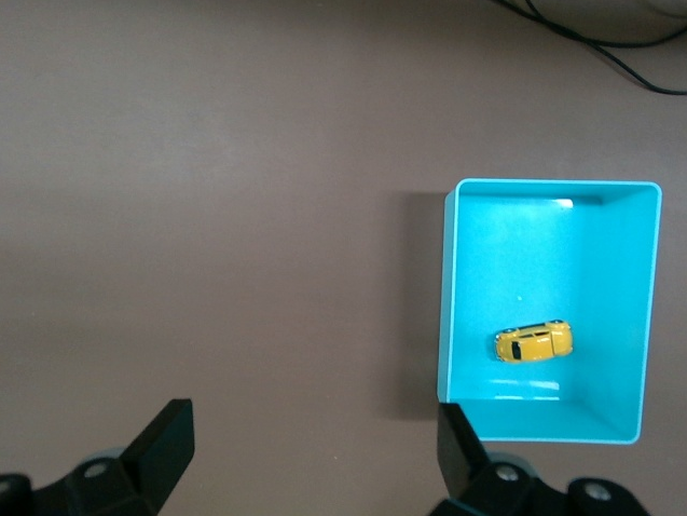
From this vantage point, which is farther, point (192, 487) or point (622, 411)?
point (192, 487)

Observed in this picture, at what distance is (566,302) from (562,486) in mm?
279

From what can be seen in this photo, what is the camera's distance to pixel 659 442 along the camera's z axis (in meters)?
0.608

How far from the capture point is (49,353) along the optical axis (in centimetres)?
62.6

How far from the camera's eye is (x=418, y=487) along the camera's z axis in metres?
0.625

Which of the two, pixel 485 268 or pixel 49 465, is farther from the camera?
pixel 49 465

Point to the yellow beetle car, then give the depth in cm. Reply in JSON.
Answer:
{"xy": [533, 342], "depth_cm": 56.5}

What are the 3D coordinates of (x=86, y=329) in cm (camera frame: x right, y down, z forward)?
(-38.4, 10.7, 62.1)

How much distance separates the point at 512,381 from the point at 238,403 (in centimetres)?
40.7

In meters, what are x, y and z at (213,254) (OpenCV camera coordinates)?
(-0.189, -0.005, 0.605)

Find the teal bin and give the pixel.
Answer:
(445, 302)

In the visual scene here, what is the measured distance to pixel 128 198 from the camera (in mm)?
602

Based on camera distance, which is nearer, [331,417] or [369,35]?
[369,35]

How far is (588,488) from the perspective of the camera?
3.78 inches

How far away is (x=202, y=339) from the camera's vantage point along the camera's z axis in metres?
0.616

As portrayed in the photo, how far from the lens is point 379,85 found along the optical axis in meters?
0.578

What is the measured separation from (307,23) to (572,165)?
41.8cm

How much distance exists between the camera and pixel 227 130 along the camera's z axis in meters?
0.590

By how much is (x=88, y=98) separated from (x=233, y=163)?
0.226 meters
